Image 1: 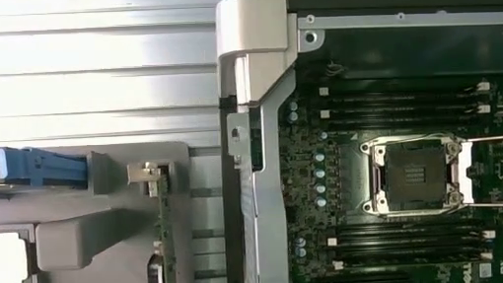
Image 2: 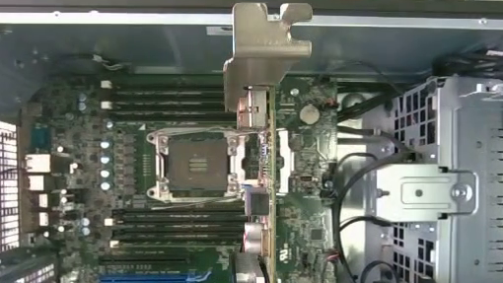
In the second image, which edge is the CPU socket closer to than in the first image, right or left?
left
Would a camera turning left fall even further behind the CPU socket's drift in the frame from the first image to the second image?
no
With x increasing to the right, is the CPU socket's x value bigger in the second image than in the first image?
no
